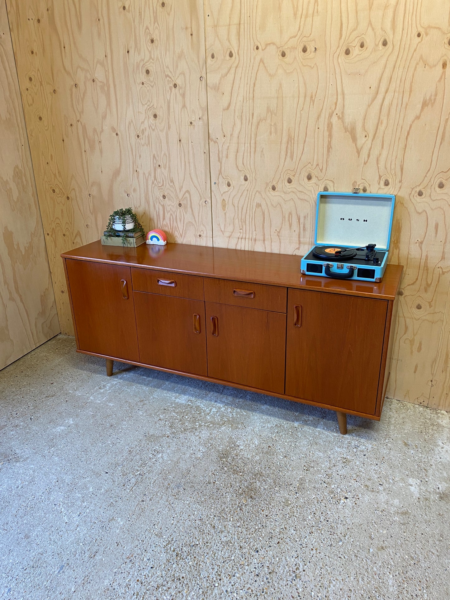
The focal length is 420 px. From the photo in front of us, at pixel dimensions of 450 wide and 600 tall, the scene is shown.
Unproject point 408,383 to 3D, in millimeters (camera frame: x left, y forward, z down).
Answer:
(-1029, 2336, 468)

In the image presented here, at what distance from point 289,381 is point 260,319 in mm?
361

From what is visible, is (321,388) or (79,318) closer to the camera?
(321,388)

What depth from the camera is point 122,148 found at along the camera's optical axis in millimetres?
2551

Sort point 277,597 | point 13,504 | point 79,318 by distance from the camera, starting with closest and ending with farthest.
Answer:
point 277,597
point 13,504
point 79,318

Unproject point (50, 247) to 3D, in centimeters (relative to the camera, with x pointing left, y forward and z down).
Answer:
(126, 302, -38)

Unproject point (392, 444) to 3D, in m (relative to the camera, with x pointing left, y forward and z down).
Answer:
(-0.83, 2.06, 0.71)

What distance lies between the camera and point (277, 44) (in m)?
2.02

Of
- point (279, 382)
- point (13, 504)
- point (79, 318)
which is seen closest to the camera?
point (13, 504)

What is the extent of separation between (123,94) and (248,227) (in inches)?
42.0

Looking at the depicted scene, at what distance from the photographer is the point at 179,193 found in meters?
2.50

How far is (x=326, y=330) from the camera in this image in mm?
1959

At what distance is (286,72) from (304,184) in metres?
0.54

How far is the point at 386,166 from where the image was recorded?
201 centimetres

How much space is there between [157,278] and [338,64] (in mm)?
1366

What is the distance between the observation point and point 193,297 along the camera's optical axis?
7.24 ft

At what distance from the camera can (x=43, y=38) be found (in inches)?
98.7

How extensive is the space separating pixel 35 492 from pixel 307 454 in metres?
1.26

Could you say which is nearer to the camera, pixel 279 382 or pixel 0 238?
pixel 279 382

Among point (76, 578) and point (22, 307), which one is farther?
point (22, 307)

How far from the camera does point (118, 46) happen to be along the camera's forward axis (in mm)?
2348

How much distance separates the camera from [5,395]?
252 centimetres

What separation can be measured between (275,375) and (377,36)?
1645 millimetres
